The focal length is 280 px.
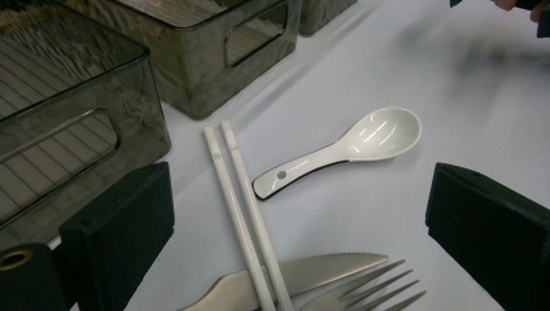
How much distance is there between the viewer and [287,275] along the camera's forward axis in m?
0.157

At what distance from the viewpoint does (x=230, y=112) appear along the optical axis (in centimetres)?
23.8

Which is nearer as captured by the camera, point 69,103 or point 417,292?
point 69,103

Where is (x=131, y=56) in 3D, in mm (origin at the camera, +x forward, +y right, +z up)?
(166, -85, 59)

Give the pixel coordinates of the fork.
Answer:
(328, 302)

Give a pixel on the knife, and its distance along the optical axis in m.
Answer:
(305, 274), 0.158 m

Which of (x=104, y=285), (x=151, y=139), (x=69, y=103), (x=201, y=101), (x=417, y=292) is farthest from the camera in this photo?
(x=201, y=101)

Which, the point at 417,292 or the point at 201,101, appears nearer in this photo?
the point at 417,292

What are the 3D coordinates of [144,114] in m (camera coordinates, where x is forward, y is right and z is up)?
(0.167, -0.078, 0.024)

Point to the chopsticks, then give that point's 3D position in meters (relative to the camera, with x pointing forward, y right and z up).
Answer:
[240,214], at (0.179, -0.022, -0.037)

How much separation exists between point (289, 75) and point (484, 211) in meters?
0.228

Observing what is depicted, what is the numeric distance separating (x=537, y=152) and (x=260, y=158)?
23.4 cm

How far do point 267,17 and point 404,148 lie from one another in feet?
0.698

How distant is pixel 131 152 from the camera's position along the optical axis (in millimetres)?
175

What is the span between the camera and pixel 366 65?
11.74 inches

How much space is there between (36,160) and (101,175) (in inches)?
2.61

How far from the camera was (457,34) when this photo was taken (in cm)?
36.0

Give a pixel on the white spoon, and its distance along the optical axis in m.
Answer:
(350, 148), 0.206 m

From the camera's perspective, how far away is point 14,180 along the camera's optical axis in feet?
0.588

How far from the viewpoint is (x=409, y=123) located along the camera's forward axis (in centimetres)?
21.5

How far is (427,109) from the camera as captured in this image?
0.857ft
